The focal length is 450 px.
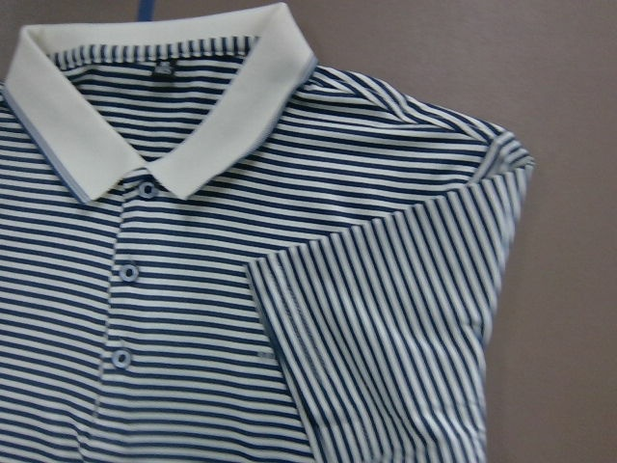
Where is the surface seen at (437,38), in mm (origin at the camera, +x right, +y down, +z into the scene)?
(76, -115, 268)

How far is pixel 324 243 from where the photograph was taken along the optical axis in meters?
0.254

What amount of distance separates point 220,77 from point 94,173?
9.4 cm

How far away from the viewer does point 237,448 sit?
0.246 m

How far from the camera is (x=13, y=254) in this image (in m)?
0.267

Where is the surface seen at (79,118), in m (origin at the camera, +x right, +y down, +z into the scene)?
(-0.140, -0.068, 0.270)

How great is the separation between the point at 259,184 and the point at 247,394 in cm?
11.9

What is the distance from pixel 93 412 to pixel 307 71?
0.752 feet

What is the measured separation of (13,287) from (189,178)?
0.405 ft

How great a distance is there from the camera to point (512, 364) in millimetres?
245

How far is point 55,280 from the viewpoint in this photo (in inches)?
10.34

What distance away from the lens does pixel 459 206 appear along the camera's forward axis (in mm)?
248

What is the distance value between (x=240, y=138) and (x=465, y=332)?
16.4 cm

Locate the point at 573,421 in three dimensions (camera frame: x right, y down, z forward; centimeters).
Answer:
(14.1, 10.3, 23.8)

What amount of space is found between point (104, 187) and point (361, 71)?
167 mm

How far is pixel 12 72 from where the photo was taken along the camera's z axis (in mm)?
271

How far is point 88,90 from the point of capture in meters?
0.279

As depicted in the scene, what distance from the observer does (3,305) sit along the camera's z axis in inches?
10.25
